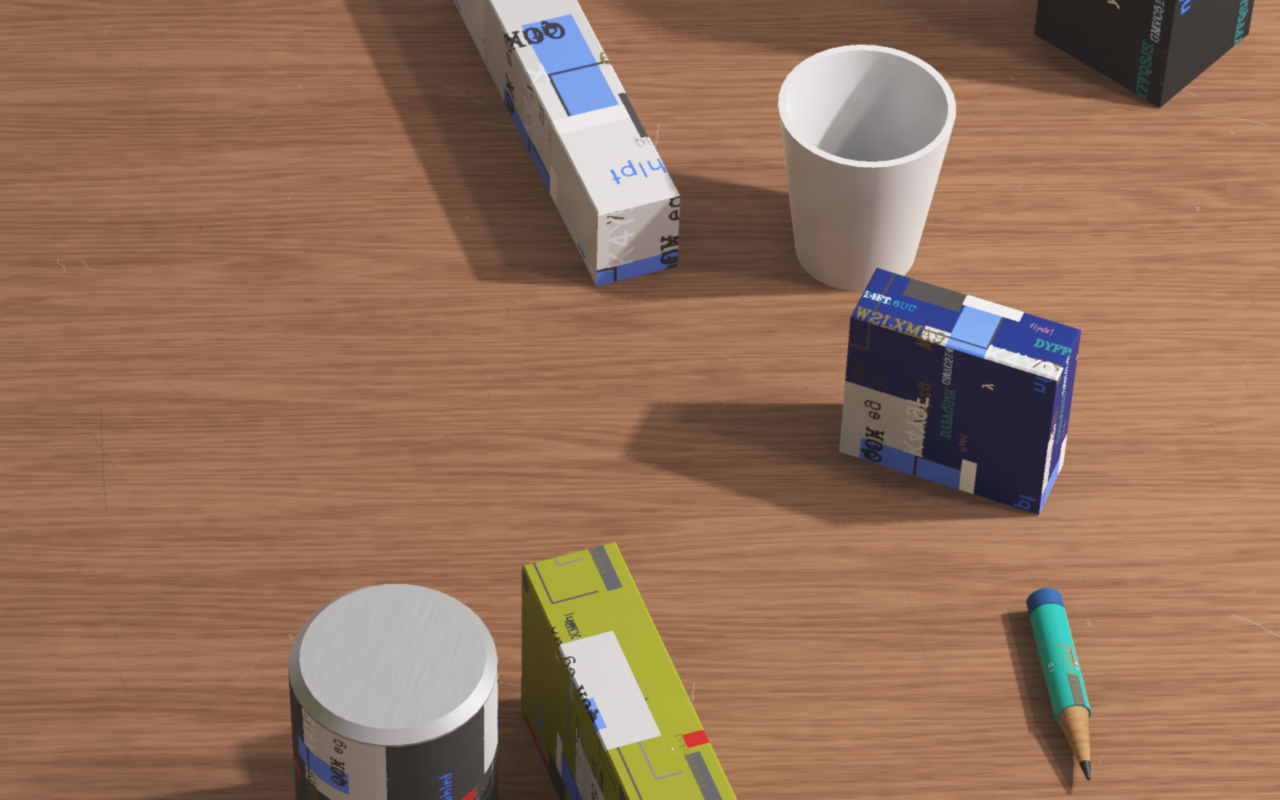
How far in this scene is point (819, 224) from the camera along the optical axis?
6.001 feet

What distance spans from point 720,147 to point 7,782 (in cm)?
44.3

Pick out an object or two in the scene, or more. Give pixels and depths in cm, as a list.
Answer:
- cup (862, 159): 187.1 cm
- box (958, 390): 174.2 cm

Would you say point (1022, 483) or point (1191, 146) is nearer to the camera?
point (1022, 483)

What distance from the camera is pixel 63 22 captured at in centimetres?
195.8

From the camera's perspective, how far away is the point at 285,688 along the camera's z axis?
1.71 m

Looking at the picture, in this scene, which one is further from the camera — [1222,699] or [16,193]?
[16,193]

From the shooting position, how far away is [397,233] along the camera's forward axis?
73.78 inches

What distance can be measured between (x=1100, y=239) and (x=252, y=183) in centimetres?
36.0

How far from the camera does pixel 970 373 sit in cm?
173.2

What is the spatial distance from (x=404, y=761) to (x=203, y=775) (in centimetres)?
14.2

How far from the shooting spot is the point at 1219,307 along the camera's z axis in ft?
6.09

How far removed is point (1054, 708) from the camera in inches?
66.76

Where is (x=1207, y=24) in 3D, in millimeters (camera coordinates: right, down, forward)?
(246, -163, 1929)

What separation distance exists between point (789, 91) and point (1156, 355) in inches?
7.35

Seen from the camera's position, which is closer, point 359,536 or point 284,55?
point 359,536

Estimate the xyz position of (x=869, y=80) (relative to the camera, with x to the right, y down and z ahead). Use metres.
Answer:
(0.095, -0.132, 1.846)

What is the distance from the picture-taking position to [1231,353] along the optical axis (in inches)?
72.34
